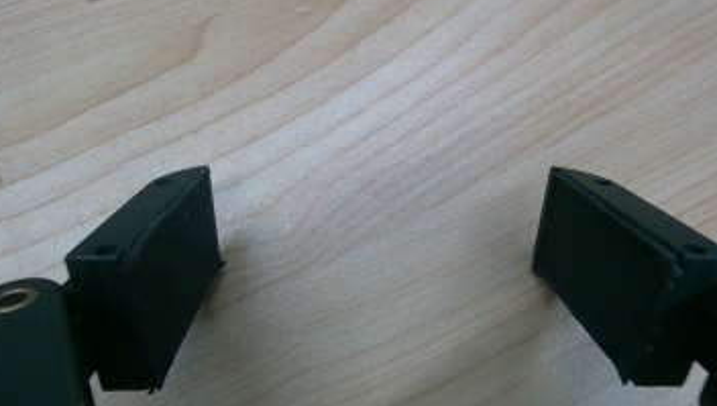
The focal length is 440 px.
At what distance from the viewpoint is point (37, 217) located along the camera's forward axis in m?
0.104

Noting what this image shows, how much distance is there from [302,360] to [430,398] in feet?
0.091

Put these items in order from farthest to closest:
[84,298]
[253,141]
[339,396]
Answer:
[253,141] > [339,396] > [84,298]

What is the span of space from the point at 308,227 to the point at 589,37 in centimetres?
10.4

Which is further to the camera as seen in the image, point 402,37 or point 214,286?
point 402,37

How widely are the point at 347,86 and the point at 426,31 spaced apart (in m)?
0.032

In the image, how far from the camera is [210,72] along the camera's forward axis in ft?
0.409

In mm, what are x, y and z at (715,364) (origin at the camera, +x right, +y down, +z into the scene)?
(47, 21, 58)

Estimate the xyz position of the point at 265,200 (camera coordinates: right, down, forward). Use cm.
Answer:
(-2.3, 0.0, 10.8)

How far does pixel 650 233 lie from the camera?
2.48 inches

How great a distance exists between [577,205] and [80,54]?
0.444 feet

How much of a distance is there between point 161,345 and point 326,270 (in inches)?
1.64

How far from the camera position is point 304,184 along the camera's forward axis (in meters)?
0.111

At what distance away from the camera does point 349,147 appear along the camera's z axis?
11.6 centimetres

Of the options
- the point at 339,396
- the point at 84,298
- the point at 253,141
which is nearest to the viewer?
the point at 84,298

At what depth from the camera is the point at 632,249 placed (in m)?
0.065

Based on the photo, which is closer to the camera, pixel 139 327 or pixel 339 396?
pixel 139 327

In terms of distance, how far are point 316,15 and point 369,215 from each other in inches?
2.70

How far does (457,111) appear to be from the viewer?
0.400 feet

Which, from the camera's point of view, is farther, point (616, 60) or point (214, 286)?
point (616, 60)

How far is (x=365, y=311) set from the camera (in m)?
0.097

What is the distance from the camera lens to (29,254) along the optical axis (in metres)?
0.100

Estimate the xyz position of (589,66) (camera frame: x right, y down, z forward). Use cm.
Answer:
(6.8, -4.0, 13.1)
